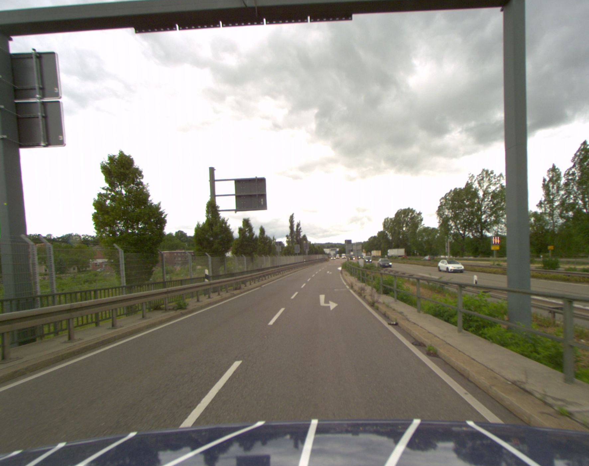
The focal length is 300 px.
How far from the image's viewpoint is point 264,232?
115ft

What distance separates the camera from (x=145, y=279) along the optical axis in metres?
11.4

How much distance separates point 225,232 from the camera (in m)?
19.6

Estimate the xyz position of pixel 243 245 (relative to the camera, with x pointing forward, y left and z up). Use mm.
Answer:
(27539, 4473, -1257)

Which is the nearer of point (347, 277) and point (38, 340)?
point (38, 340)

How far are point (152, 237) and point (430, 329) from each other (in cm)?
994

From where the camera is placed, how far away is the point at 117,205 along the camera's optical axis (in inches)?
420

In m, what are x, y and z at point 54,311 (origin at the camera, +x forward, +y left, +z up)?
(7.32, 5.58, -1.86)

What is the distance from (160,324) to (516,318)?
31.1 ft

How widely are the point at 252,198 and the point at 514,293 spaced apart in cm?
1973

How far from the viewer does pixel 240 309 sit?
39.6 ft

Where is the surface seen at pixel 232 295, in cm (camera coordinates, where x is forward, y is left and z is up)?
(1617, 325, -340)

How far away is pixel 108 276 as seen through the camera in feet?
30.2

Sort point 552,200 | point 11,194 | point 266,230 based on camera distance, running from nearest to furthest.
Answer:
1. point 11,194
2. point 266,230
3. point 552,200

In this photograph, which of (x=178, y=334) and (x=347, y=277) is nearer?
(x=178, y=334)

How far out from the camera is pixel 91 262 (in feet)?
28.3

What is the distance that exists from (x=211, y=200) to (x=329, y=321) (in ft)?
42.4

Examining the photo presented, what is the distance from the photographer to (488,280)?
25.2 meters

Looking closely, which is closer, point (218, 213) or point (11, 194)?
point (11, 194)

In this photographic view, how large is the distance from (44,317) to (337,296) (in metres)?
12.2

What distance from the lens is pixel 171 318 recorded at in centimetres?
989

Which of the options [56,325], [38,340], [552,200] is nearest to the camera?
[56,325]

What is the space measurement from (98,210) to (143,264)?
2.16 m
